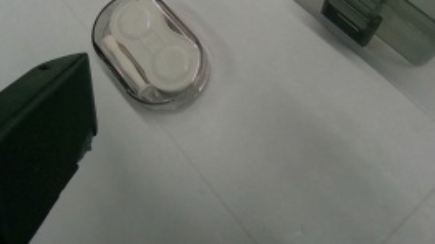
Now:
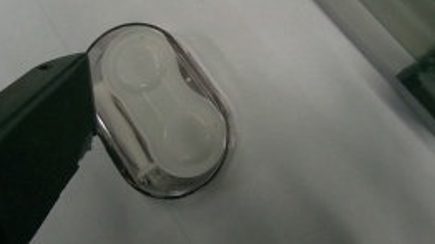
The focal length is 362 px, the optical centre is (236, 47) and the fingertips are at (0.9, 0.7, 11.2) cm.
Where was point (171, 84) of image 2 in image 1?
[160, 30]
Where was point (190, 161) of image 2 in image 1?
[175, 79]
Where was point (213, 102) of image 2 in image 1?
[190, 38]
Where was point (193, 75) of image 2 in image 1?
[175, 23]
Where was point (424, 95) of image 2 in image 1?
[338, 19]
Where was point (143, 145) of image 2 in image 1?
[141, 72]
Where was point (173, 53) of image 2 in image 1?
[160, 10]
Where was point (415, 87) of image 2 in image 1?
[332, 14]
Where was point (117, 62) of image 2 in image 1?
[120, 20]
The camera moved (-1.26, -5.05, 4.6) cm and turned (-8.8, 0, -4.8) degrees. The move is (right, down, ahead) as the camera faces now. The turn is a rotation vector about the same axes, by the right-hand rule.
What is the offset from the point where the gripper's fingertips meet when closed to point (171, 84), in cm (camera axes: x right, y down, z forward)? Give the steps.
Match in image 1: (160, 30)
Lens distortion: small
Without the rotation = (160, 30) rotated by (8.8, 0, 4.8) degrees = (163, -33)
Disparity in y = -33 − 84 = -117 px
Pixels from centre = -33 − 47 = -80 px
Depth = (focal length × move down − pixels from centre × move ahead) / disparity = (362 × (-5.05) − (-80) × 4.6) / (-117) = (-1828.1 − (-368)) / (-117) = -1460.1 / (-117) = 12.5 cm
Right of the camera = (x − centre x) × depth / focal length = (171 − 236) × 12.5 / 362 = -2.2 cm
Down from the camera = (y − centre y) × depth / focal length = (84 − 47) × 12.5 / 362 = 1.3 cm
From the fingertips = (right, down, depth) − fingertips = (-2.2, 1.3, 12.5) − (0.9, 0.7, 11.2) = (-3.1, 0.6, 1.3) cm
Is that point where the fingertips would close? maybe
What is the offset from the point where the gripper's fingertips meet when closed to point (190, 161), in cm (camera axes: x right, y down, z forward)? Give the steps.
Match in image 1: (175, 79)
Lens distortion: small
Without the rotation = (175, 79) rotated by (8.8, 0, 4.8) degrees = (175, 18)
Disparity in y = 18 − 161 = -143 px
Pixels from centre = 18 − 47 = -29 px
Depth = (focal length × move down − pixels from centre × move ahead) / disparity = (362 × (-5.05) − (-29) × 4.6) / (-143) = (-1828.1 − (-133.4)) / (-143) = -1694.7 / (-143) = 11.9 cm
Right of the camera = (x − centre x) × depth / focal length = (190 − 236) × 11.9 / 362 = -1.5 cm
Down from the camera = (y − centre y) × depth / focal length = (161 − 47) × 11.9 / 362 = 3.7 cm
From the fingertips = (right, down, depth) − fingertips = (-1.5, 3.7, 11.9) − (0.9, 0.7, 11.2) = (-2.4, 3.0, 0.7) cm
Is that point where the fingertips would close? no
